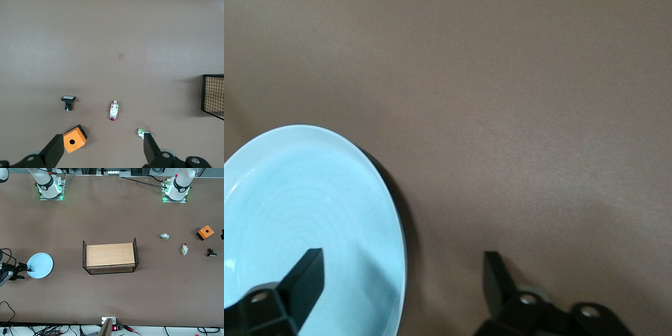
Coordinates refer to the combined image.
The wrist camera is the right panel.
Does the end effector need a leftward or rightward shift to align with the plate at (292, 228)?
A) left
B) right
A)

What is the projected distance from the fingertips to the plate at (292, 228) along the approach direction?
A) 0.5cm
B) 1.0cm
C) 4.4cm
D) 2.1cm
C)

